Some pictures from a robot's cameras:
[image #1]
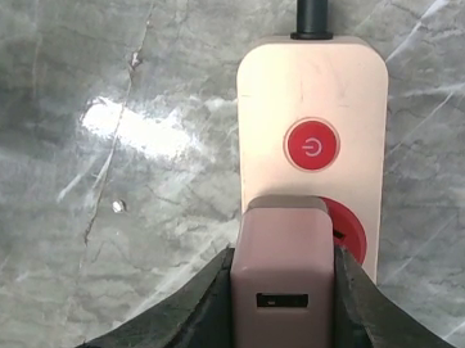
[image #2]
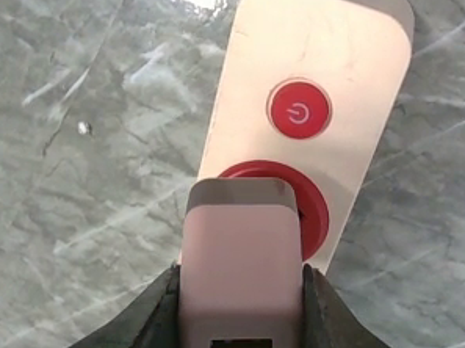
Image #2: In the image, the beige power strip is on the right.
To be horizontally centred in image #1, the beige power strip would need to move left.
